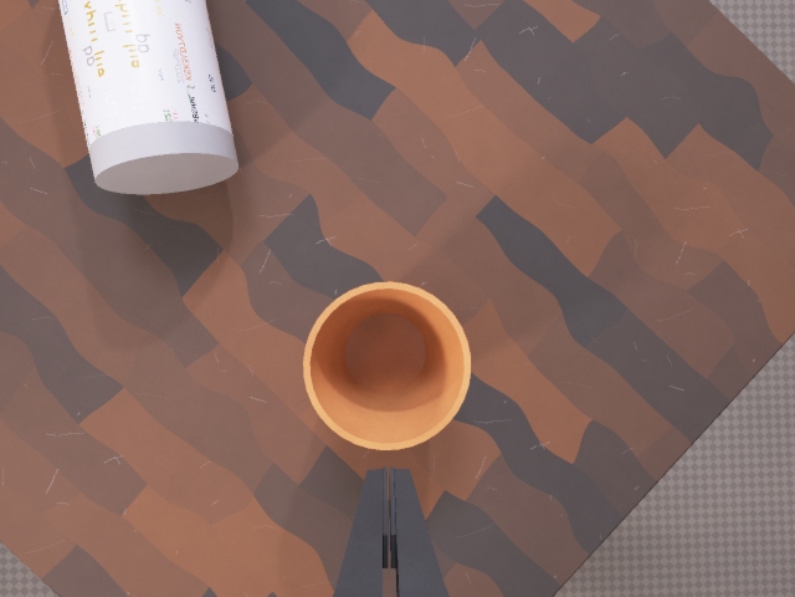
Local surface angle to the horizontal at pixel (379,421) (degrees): 81
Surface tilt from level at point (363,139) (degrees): 0
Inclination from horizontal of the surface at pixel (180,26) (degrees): 48
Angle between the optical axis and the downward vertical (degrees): 2
